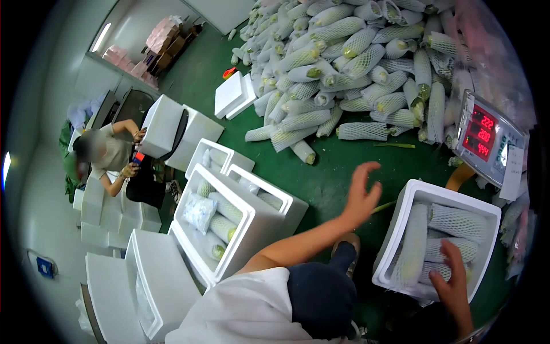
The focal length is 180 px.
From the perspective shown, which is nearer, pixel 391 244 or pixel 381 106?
pixel 391 244

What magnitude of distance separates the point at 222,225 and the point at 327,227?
1.029ft

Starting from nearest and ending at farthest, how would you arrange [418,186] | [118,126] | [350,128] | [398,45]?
[418,186], [398,45], [350,128], [118,126]

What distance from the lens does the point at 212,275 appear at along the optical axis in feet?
1.381

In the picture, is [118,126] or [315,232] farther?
[118,126]

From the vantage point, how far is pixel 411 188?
0.307 m

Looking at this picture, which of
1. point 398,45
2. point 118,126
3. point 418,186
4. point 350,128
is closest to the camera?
point 418,186

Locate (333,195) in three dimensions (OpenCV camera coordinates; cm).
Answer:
(24.8, 10.8, 67.8)

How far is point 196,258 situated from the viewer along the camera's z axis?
0.475 metres

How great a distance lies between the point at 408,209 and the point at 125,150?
161.4 cm

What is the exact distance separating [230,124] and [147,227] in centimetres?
112.7

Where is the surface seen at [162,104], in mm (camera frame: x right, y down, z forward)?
(-702, -413, 915)

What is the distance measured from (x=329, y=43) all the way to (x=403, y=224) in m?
0.684

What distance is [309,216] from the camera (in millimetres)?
716

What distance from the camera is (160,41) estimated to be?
323.7cm

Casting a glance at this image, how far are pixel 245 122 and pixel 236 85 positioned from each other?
328mm

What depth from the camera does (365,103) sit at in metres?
0.600

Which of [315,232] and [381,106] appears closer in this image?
[315,232]

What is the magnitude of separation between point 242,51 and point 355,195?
1605mm

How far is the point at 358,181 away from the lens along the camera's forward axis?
0.358m

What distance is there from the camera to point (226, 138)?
3.801 ft

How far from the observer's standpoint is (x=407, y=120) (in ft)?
1.578

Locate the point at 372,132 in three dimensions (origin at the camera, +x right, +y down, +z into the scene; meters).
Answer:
(0.398, -0.144, 0.605)
